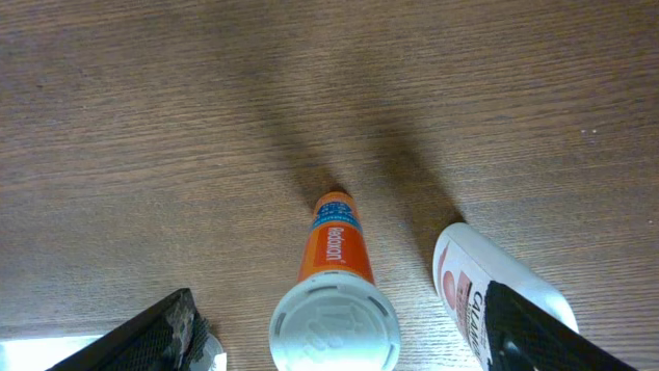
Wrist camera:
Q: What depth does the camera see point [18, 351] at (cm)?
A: In this image, the depth of point [18, 351] is roughly 24.3 cm.
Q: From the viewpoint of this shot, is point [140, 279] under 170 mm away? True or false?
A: False
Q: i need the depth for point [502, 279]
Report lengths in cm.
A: The camera sees point [502, 279] at a depth of 14.1 cm.
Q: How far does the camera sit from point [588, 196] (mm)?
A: Point [588, 196] has a depth from the camera of 215 mm.
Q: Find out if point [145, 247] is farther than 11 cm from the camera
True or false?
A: True
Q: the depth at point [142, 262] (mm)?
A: Along the camera's viewing axis, point [142, 262] is 228 mm out.
